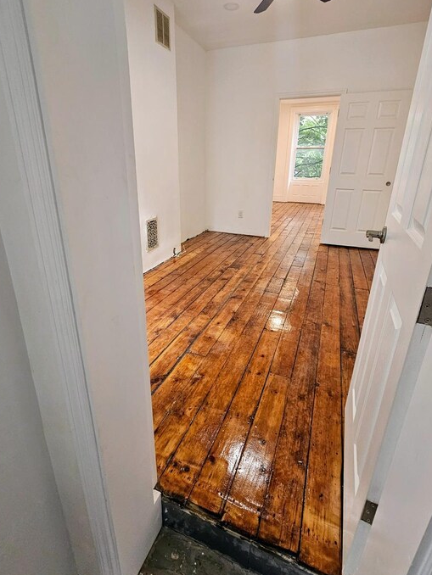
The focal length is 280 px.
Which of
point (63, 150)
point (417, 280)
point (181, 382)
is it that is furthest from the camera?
point (181, 382)

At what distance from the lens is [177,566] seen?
102cm

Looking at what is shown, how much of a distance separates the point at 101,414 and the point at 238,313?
1.73 meters

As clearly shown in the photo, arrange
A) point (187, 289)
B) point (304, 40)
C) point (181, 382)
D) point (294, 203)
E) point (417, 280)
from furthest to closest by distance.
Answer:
point (294, 203) → point (304, 40) → point (187, 289) → point (181, 382) → point (417, 280)

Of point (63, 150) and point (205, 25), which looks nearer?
point (63, 150)

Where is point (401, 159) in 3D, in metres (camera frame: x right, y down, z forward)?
(0.70, -0.49, 1.09)

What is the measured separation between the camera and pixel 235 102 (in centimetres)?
402

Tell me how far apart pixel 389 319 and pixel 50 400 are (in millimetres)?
971

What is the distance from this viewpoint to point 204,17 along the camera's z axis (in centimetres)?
301

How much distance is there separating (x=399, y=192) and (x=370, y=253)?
3240 mm

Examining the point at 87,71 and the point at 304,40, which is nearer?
the point at 87,71

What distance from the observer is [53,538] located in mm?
831

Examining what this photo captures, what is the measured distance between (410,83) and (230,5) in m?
2.28

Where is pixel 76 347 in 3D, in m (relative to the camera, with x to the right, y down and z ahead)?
(-0.29, 0.12, 0.59)

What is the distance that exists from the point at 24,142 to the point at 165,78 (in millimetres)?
3126

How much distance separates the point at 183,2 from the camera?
2.73 metres

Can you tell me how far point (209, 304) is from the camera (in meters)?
2.47

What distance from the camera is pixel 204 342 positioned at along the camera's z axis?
1.97m

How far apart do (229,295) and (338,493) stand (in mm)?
1703

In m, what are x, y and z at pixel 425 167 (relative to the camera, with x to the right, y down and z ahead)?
(0.53, -0.31, 0.73)

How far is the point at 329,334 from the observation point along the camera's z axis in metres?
2.11

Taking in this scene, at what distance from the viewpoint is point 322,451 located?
1.29 metres

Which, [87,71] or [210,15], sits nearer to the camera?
[87,71]
